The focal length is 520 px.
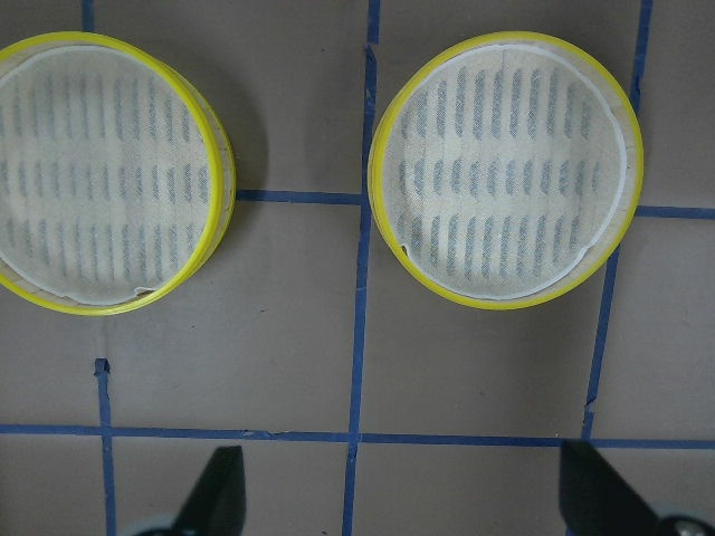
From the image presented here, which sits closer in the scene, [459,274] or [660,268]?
[459,274]

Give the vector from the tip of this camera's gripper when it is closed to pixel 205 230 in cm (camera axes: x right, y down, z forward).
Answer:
(-13.1, -8.8, 23.9)

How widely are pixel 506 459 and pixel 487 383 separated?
0.277 ft

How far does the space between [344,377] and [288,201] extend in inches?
6.93

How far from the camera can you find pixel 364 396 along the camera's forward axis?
50.4 centimetres

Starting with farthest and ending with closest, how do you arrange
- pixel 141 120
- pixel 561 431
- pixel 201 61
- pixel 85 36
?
1. pixel 561 431
2. pixel 201 61
3. pixel 141 120
4. pixel 85 36

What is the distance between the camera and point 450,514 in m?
0.53

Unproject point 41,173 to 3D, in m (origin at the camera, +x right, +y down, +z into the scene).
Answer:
(-0.257, -0.078, 0.419)

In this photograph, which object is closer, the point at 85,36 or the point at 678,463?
the point at 85,36

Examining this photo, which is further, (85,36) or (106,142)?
(106,142)

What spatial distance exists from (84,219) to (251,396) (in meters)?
0.22

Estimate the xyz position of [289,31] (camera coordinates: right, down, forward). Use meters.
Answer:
(-0.059, -0.203, 0.441)

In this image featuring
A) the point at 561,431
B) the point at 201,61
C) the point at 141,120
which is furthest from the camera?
the point at 561,431

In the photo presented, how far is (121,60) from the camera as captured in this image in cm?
39.4

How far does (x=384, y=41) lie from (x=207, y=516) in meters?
0.42

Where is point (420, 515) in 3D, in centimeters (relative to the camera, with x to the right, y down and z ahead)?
(6.3, 25.1, 52.9)

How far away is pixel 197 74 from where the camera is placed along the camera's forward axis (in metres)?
0.44

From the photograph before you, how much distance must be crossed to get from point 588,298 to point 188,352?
382mm

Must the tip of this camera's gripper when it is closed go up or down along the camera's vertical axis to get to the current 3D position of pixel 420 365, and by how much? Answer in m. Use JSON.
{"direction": "down", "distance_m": 0.035}

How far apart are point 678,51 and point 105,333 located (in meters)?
0.57

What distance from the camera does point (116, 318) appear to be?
482 mm

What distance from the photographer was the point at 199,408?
501 mm

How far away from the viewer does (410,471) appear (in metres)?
0.52

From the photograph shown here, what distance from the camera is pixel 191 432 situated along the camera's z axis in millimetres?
506

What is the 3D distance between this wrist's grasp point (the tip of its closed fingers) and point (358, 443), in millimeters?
371

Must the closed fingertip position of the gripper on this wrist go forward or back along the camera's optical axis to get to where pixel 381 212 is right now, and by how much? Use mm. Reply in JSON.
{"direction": "forward", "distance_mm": 250}

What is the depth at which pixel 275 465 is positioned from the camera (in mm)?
515
